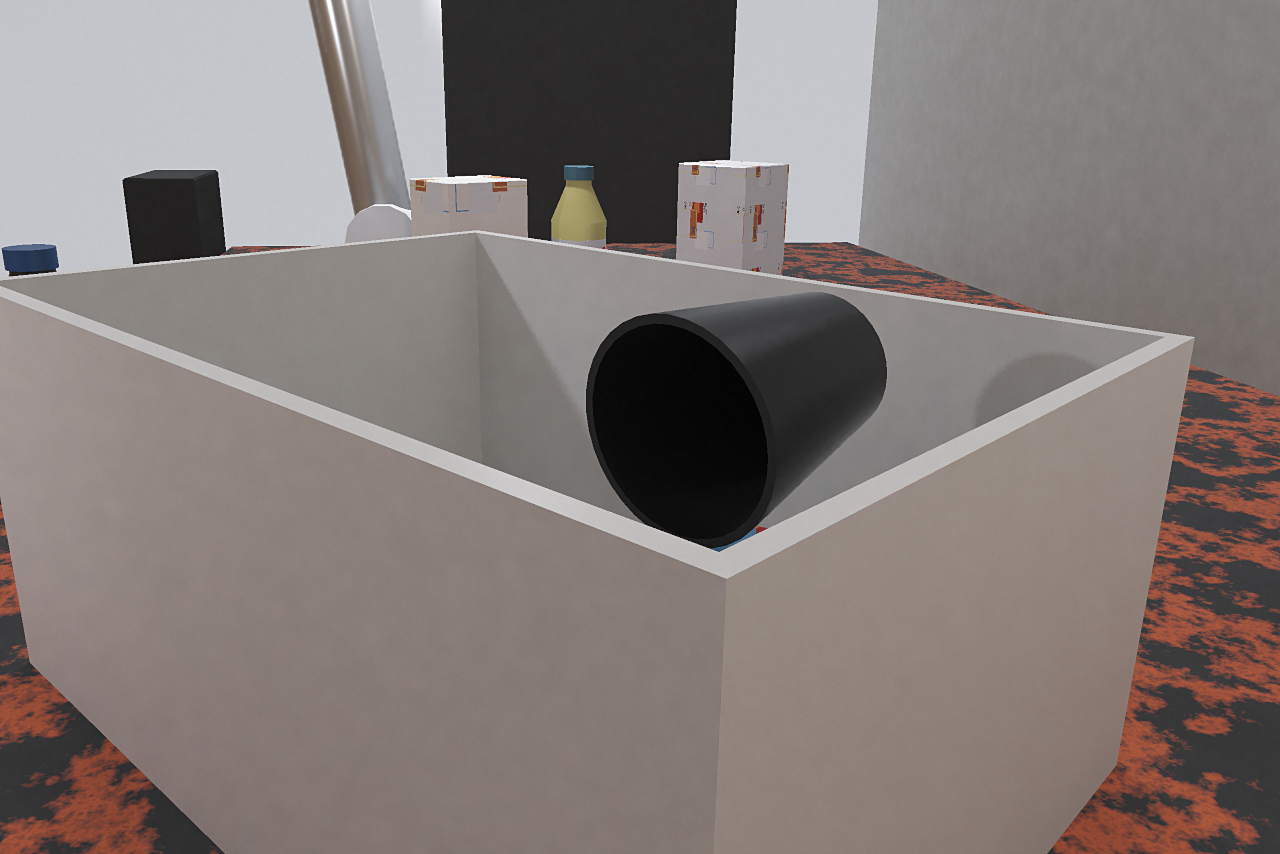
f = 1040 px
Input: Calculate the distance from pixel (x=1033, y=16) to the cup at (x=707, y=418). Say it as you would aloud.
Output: four hundred eight centimetres
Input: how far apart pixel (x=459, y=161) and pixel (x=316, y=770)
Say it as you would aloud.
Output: one hundred ninety-nine centimetres
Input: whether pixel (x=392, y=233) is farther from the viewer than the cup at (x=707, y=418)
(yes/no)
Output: yes
